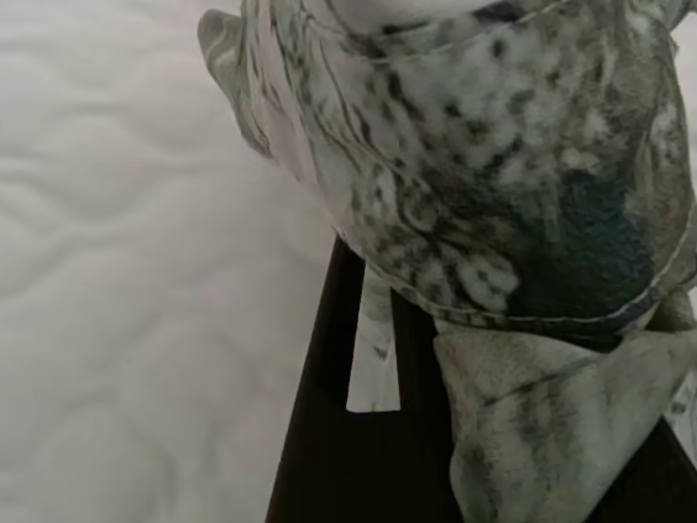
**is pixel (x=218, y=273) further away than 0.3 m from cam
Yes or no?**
Yes.

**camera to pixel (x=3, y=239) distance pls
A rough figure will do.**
Roughly 45 cm.

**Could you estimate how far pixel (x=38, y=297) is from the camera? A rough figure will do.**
Roughly 44 cm.

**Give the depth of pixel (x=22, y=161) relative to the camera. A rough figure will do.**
Roughly 47 cm.

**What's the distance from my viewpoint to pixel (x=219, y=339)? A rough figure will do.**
Roughly 45 cm.

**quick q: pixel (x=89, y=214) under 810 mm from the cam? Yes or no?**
Yes.

